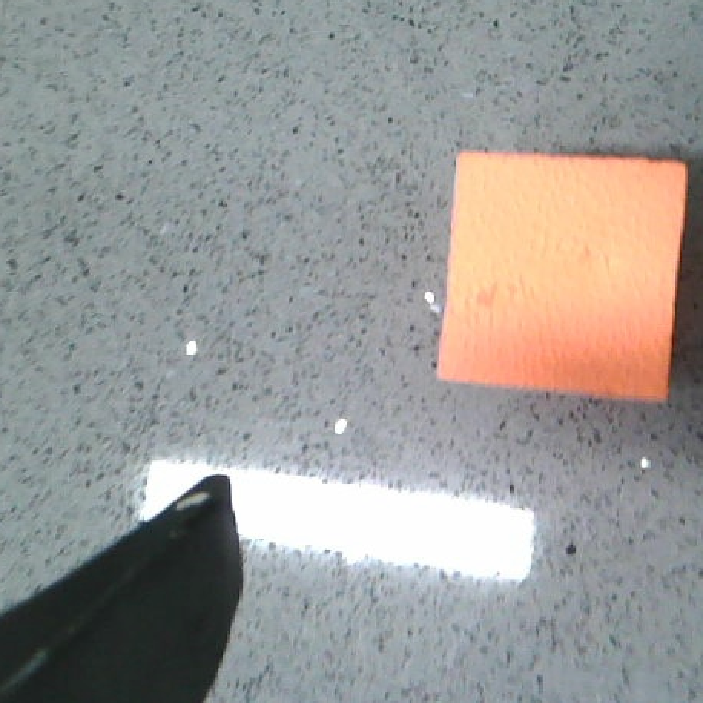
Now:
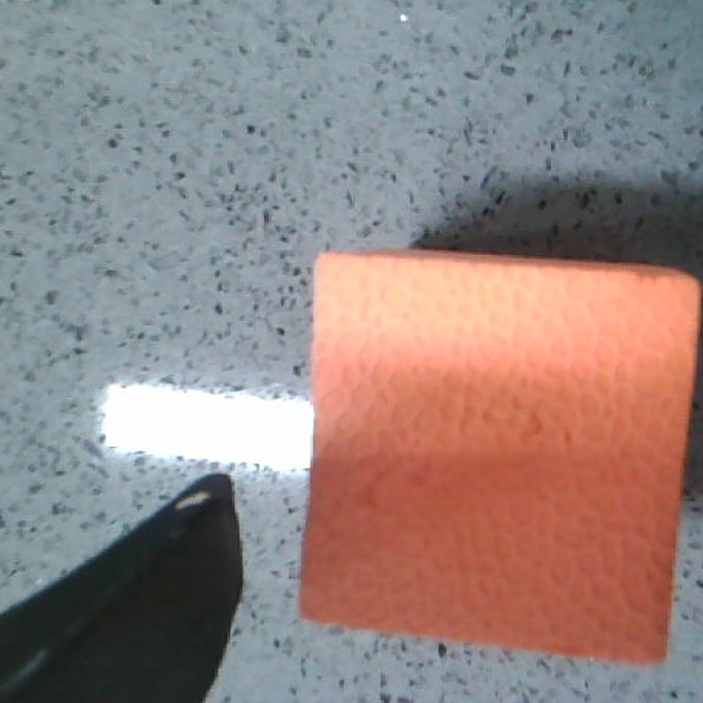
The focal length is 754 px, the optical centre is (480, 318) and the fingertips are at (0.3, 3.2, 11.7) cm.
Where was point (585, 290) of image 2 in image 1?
[618, 171]
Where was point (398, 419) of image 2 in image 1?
[503, 251]
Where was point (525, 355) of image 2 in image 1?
[581, 210]
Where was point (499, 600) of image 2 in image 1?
[563, 359]
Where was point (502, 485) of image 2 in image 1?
[566, 289]
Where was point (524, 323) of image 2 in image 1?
[580, 191]
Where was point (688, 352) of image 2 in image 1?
[680, 206]
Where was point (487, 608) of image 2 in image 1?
[556, 365]
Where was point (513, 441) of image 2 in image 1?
[573, 262]
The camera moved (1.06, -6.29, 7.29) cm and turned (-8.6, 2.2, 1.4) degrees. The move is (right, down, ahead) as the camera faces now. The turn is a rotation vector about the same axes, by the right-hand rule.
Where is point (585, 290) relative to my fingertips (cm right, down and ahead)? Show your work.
In image 1: (618, 171)
Lens distortion: small
Corrected for the turn = (618, 171) rotated by (8.6, -2.2, -1.4) degrees = (588, 47)
Disparity in y = 47 - 290 = -243 px
Pixels from centre = 47 - 318 = -271 px
Depth = (focal length · move down - pixels from centre · move ahead) / disparity = (754 · (-6.29) - (-271) · 7.29) / (-243) = (-4742.66 - (-1975.59)) / (-243) = -2767.07 / (-243) = 11.4 cm
Right of the camera = (x - centre x) · depth / focal length = (585 - 480) · 11.4 / 754 = 1.6 cm
Down from the camera = (y - centre y) · depth / focal length = (290 - 318) · 11.4 / 754 = -0.4 cm
From the fingertips = (right, down, depth) - fingertips = (1.6, -0.4, 11.4) - (0.3, 3.2, 11.7) = (1.3, -3.6, -0.3) cm
Between the fingers? no
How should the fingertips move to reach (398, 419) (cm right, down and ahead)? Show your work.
In image 1: (503, 251)
Lens distortion: small
Corrected for the turn = (503, 251) rotated by (8.6, -2.2, -1.4) degrees = (471, 134)
Disparity in y = 134 - 419 = -285 px
Pixels from centre = 134 - 318 = -184 px
Depth = (focal length · move down - pixels from centre · move ahead) / disparity = (754 · (-6.29) - (-184) · 7.29) / (-285) = (-4742.66 - (-1341.36)) / (-285) = -3401.3 / (-285) = 11.9 cm
Right of the camera = (x - centre x) · depth / focal length = (398 - 480) · 11.9 / 754 = -1.3 cm
Down from the camera = (y - centre y) · depth / focal length = (419 - 318) · 11.9 / 754 = 1.6 cm
From the fingertips = (right, down, depth) - fingertips = (-1.3, 1.6, 11.9) - (0.3, 3.2, 11.7) = (-1.6, -1.6, 0.2) cm
Between the fingers? maybe
